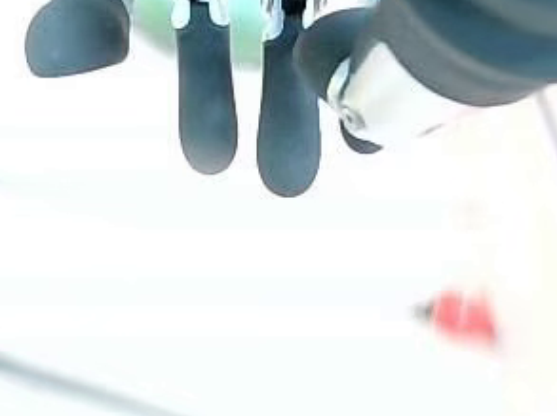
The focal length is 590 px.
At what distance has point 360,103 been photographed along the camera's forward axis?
9.4cm

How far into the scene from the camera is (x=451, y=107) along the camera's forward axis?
0.081 metres

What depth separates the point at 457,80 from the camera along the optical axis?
0.069m

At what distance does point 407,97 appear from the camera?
83 millimetres

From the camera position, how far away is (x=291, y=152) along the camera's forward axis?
12.9cm

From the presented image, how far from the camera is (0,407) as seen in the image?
193 millimetres

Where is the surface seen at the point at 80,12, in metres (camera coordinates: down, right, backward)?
(-0.036, -0.037, -0.108)

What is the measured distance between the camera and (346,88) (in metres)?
0.098

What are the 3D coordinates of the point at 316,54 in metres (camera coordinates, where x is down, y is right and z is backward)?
(-0.028, 0.007, -0.108)

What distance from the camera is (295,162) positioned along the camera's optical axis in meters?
0.129

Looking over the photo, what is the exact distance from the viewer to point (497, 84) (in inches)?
2.60
